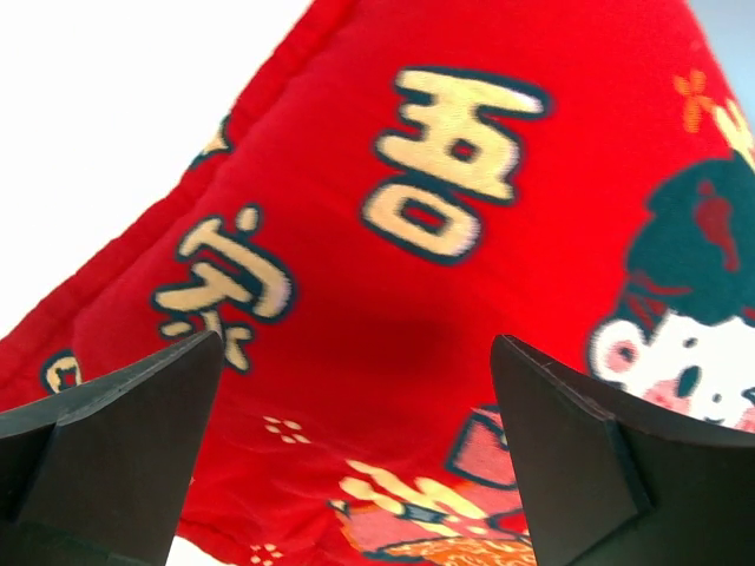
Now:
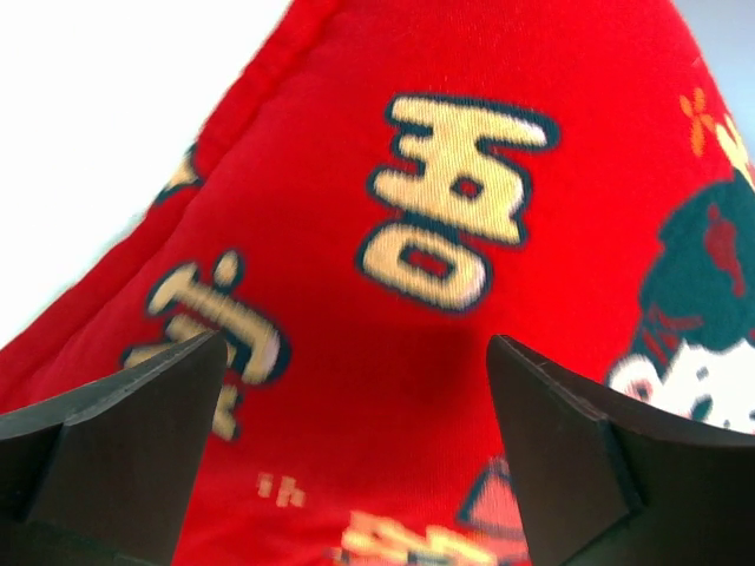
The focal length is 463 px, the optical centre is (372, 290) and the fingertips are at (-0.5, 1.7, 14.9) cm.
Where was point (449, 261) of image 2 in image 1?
[445, 214]
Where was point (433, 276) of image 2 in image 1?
[429, 227]
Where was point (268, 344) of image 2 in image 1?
[279, 286]
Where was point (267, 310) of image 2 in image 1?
[280, 256]
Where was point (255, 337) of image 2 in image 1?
[268, 279]
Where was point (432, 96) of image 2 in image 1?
[436, 69]
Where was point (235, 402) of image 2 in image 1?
[247, 338]
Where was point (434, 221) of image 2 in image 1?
[433, 179]
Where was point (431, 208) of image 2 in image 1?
[430, 167]
